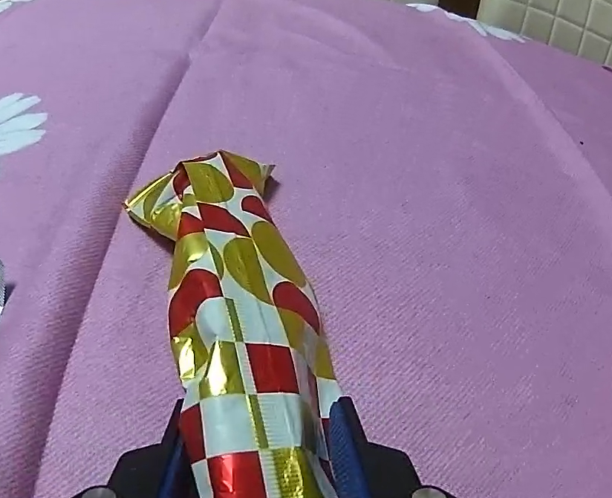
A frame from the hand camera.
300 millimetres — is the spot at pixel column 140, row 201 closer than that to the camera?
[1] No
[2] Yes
2
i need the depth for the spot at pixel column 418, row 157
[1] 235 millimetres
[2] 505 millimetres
1
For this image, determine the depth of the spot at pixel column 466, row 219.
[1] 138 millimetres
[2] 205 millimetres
2
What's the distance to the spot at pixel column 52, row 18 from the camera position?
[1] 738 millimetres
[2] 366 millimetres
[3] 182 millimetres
2
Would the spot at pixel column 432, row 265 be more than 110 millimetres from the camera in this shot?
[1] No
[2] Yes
2
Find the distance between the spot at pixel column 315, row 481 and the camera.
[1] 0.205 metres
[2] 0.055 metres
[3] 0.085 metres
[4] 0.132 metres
3
